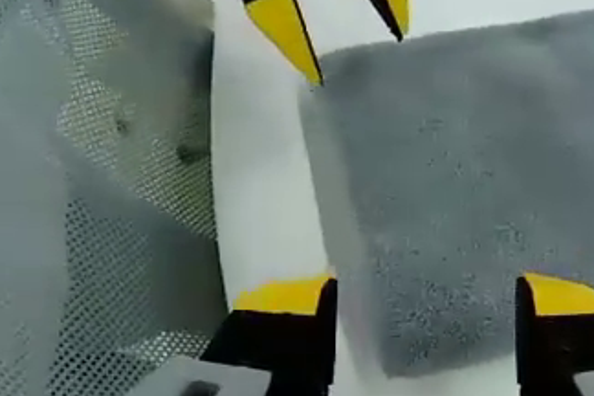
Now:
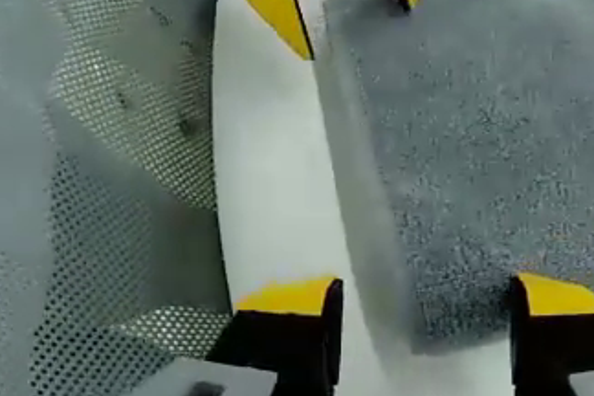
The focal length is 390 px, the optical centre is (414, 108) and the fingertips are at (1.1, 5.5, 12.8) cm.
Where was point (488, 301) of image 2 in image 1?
[450, 336]
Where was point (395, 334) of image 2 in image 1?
[376, 358]
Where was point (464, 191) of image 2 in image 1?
[436, 234]
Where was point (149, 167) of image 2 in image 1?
[152, 198]
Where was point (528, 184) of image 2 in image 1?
[490, 232]
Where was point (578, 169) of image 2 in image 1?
[545, 211]
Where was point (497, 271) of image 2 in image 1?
[458, 310]
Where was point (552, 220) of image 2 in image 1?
[509, 266]
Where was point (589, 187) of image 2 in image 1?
[548, 234]
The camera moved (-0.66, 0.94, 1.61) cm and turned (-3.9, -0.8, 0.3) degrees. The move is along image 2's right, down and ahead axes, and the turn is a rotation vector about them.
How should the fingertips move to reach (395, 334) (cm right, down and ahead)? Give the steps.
In image 1: (376, 358)
Lens distortion: too large to triangulate
Depth ≈ 13.9 cm
Right of the camera ≈ -0.8 cm
Down from the camera ≈ 9.2 cm
From the fingertips = (right, down, depth) - fingertips = (-0.8, 9.2, 13.9) - (1.1, 5.5, 12.8) = (-1.9, 3.7, 1.1) cm
If I closed now, would that point be between the fingertips? no
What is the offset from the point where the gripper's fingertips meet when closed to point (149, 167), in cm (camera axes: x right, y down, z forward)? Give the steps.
In image 1: (152, 198)
Lens distortion: too large to triangulate
Depth ≈ 15.2 cm
Right of the camera ≈ -12.6 cm
Down from the camera ≈ 2.8 cm
From the fingertips = (right, down, depth) - fingertips = (-12.6, 2.8, 15.2) - (1.1, 5.5, 12.8) = (-13.7, -2.7, 2.4) cm
If I closed now, would that point be between the fingertips? no
